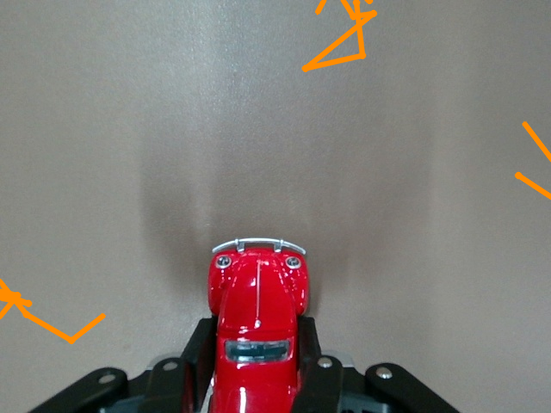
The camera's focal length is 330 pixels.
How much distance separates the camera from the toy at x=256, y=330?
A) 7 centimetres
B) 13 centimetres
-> B
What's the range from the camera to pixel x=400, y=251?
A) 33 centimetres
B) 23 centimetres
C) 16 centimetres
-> C
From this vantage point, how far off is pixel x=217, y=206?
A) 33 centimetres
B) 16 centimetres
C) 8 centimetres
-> B
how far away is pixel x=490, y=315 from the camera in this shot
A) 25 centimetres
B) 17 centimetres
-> B
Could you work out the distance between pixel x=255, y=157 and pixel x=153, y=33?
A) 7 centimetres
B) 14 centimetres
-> A
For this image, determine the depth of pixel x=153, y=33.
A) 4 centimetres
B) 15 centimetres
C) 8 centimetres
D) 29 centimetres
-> B
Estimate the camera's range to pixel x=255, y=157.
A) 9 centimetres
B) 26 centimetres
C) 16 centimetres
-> C
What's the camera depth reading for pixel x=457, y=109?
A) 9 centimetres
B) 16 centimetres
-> B
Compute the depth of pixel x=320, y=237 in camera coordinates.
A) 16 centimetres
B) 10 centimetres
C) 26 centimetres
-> A
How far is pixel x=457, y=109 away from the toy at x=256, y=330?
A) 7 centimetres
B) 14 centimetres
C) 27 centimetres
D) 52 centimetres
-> B
